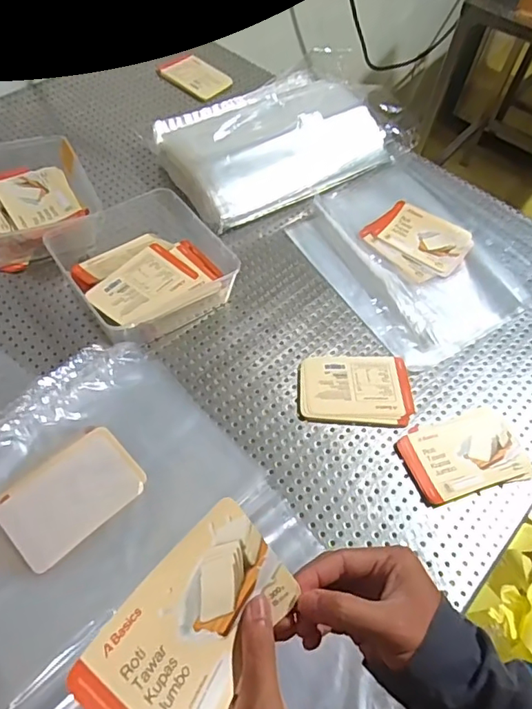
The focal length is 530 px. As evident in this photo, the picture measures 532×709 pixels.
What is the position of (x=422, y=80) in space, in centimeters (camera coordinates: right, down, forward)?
(57.4, -100.7, 195.2)

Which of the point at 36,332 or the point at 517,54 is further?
the point at 517,54

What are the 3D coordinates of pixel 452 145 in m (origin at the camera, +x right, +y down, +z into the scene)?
(0.753, -0.845, 2.147)

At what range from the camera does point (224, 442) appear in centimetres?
61.0

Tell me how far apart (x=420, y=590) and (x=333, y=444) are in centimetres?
29.5

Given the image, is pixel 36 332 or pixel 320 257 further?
pixel 320 257

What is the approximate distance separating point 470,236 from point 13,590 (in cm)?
73.5

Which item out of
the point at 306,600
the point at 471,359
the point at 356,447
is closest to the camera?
the point at 306,600

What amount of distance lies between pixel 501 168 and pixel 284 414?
6.717 feet

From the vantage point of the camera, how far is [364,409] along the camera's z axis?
648 mm

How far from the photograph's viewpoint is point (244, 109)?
0.880 meters

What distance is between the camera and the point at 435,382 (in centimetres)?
68.7

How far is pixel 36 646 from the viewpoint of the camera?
489 mm

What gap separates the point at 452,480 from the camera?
1.957 feet

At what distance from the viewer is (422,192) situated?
85.1 cm

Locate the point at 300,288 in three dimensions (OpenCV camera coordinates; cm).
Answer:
(4.9, -9.5, 76.1)

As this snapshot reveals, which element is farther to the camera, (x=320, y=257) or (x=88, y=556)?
(x=320, y=257)

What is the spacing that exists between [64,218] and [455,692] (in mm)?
692

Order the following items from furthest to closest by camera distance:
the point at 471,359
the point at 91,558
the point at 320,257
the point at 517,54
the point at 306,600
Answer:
the point at 517,54 → the point at 320,257 → the point at 471,359 → the point at 91,558 → the point at 306,600

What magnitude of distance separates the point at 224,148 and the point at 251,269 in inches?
8.13

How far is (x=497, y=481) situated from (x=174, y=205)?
571 millimetres

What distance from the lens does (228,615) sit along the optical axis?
1.051 feet

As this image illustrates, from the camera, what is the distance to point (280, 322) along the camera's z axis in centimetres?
73.1
